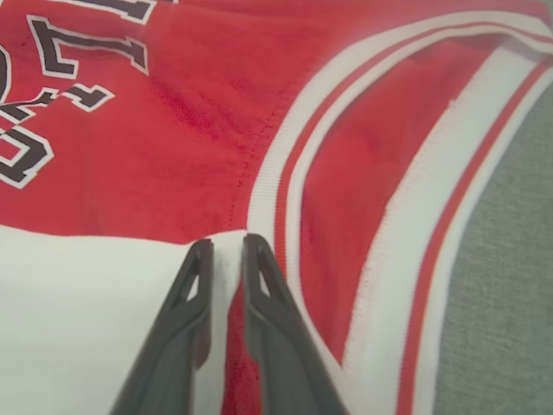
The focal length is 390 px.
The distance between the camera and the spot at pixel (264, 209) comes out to 4.6 inches.
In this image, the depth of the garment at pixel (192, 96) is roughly 5.1 inches.
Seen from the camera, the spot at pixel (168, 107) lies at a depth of 5.2 inches.
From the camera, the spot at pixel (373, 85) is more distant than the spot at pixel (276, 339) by 2.3 inches.
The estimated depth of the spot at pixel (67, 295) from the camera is 4.2 inches.
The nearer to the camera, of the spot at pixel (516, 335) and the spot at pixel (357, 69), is the spot at pixel (516, 335).
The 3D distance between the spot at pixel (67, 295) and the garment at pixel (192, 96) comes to 2.9 inches.
